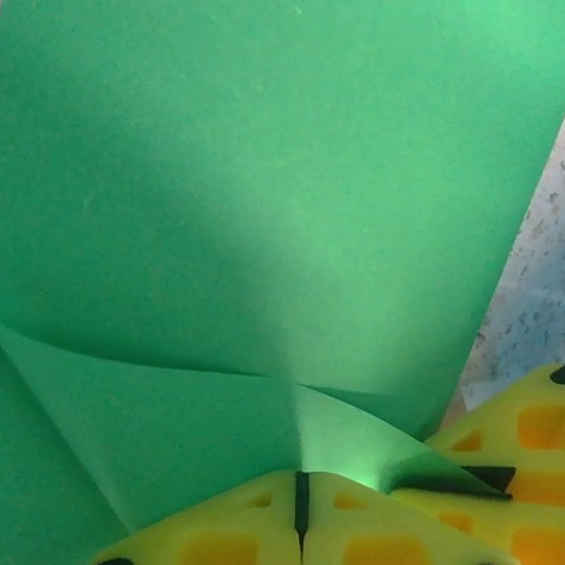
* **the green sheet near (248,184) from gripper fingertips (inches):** 2
